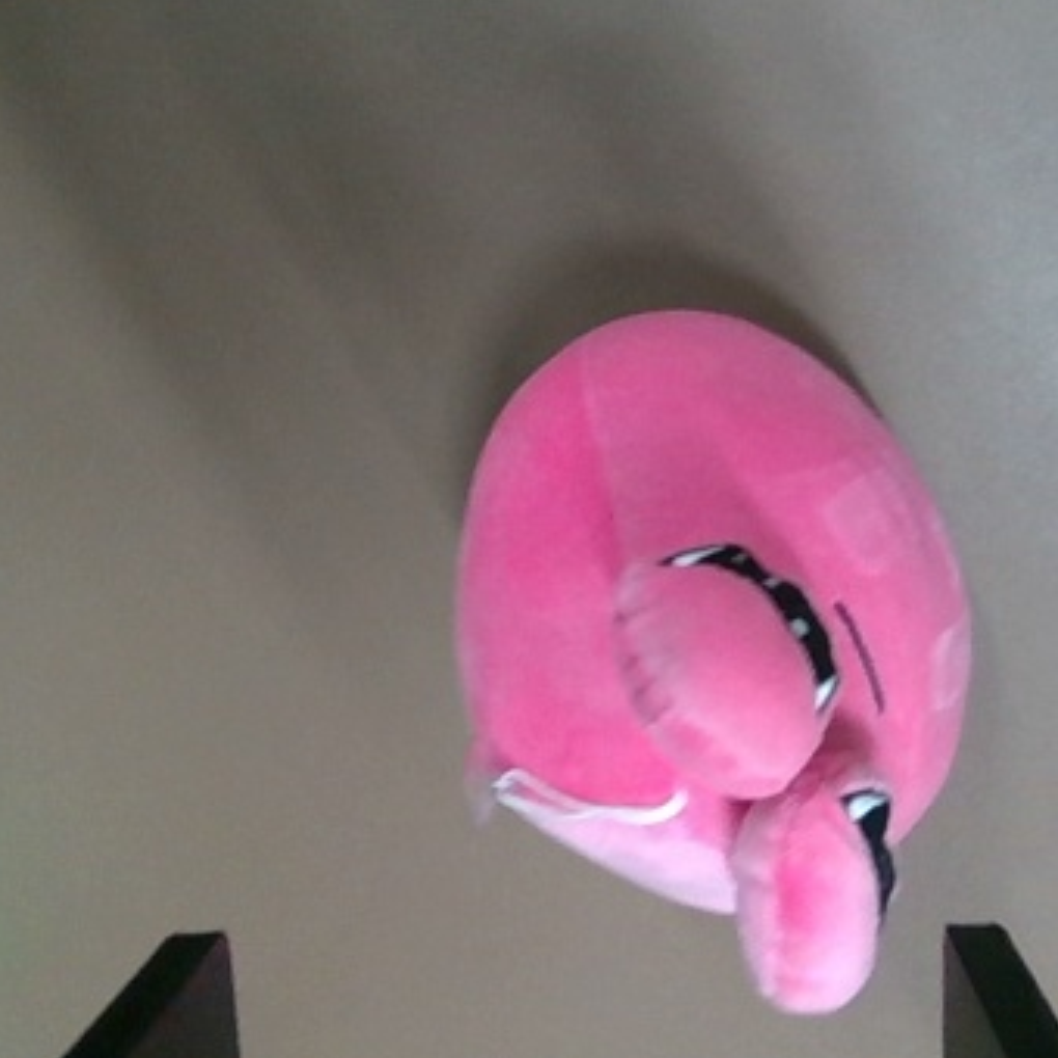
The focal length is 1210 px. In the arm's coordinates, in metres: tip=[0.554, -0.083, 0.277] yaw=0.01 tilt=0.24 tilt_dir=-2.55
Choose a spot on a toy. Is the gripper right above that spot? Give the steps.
Toy: pixel (714, 633)
Where the gripper would land: (695, 705)
Error right in the picture ≈ 0.003 m
Error up in the picture ≈ 0.013 m
Picture right, in the arm's axes = (cos(yaw), sin(yaw)) = (cos(0.01), sin(0.01)) = (1.000, 0.010)
Picture up, in the arm's axes = (-sin(yaw), cos(yaw)) = (-0.010, 1.000)
Move = error right × picture right + error up × picture up = 0.003 × (1.000, 0.010) + 0.013 × (-0.010, 1.000) = (0.003, 0.013) m
Target = tip + move = (0.554, -0.083) + (0.003, 0.013) = (0.557, -0.070) m
Distance to move = √(0.003² + 0.013²) = 0.013 m
Lined up (within 0.02 m)? 0.013 < 0.02, so yes
